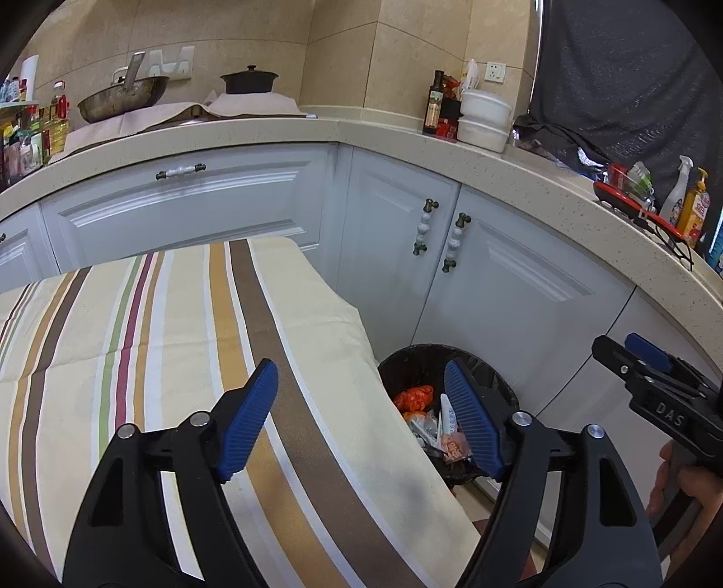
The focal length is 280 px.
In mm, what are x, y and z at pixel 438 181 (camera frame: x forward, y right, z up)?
(478, 142, 207)

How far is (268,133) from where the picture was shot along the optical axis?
0.545 meters

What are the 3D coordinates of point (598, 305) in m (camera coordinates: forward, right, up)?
(0.298, 0.344, -0.019)

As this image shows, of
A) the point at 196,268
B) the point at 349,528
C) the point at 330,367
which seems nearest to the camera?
the point at 349,528

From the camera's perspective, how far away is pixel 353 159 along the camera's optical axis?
2.177ft

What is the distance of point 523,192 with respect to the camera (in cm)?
33.2

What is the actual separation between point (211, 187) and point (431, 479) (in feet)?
2.221

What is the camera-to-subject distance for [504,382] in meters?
0.457

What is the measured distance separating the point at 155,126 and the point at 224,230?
0.329 m

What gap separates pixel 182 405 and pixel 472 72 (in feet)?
3.864

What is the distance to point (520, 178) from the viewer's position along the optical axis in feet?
1.078

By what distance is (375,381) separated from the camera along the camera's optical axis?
23.1cm

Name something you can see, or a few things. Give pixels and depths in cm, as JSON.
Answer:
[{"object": "striped tablecloth", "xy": [190, 326], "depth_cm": 24.4}]

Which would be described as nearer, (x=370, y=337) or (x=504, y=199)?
(x=504, y=199)

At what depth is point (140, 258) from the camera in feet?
1.074

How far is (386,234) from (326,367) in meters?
0.465

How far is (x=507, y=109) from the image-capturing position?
2.169 ft

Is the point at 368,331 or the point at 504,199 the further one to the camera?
the point at 368,331
